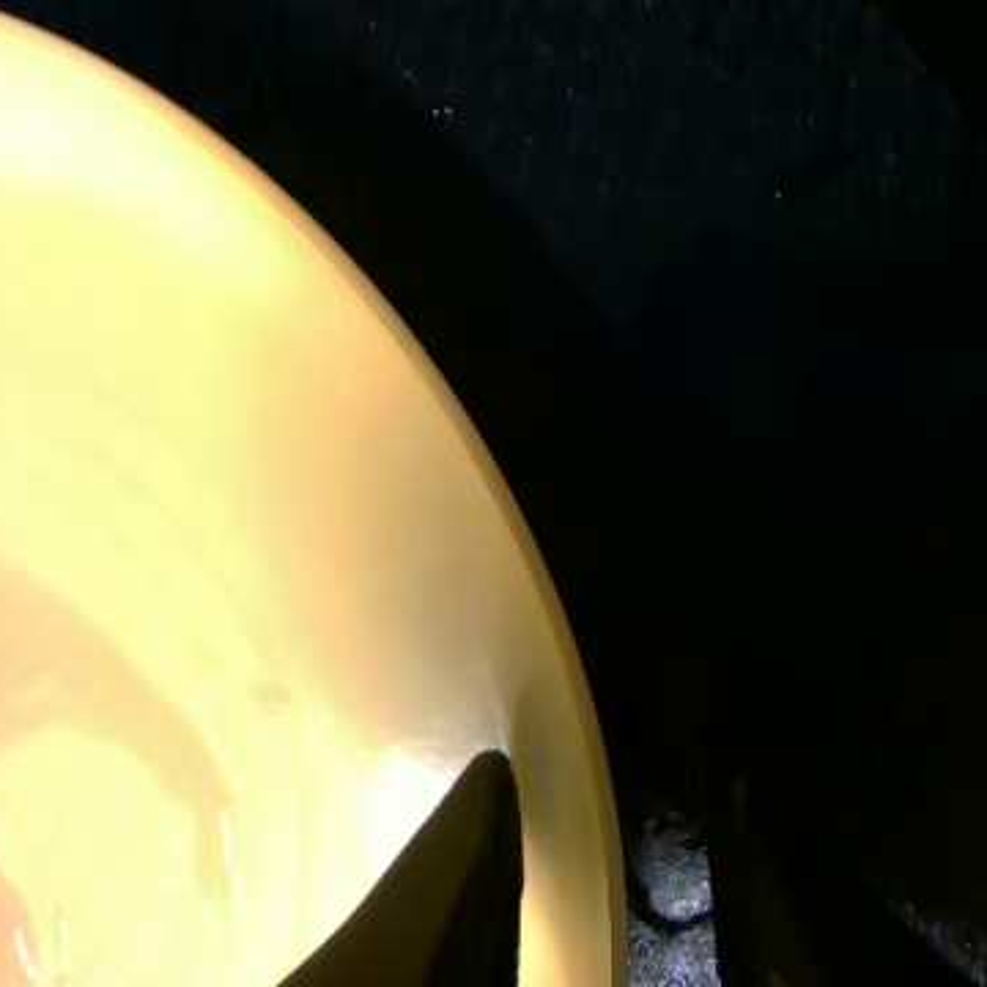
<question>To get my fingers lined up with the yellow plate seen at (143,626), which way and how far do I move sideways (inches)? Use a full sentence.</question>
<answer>The side-to-side move that centers the gripper on the yellow plate seen at (143,626) is 2.2 inches to the left.</answer>
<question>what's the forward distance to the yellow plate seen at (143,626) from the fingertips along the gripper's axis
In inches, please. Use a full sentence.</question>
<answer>Ignoring sideways offset, the yellow plate seen at (143,626) is ahead of the fingertips along the approach axis by 0.8 inches.</answer>
